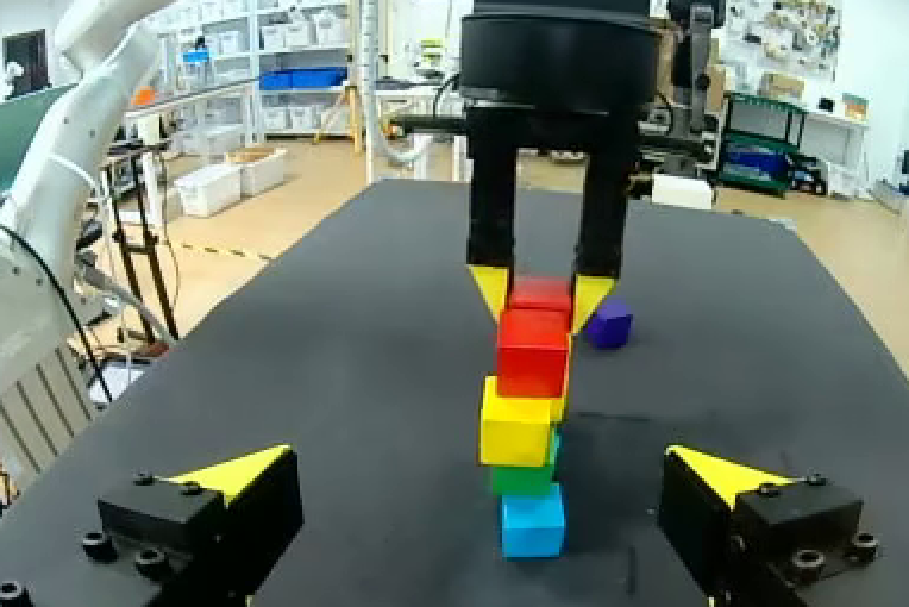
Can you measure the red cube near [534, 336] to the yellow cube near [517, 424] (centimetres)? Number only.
3.9
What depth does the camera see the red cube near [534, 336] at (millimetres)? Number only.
216
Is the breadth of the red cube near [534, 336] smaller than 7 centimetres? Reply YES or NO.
YES.
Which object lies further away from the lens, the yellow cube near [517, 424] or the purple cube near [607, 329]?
purple cube
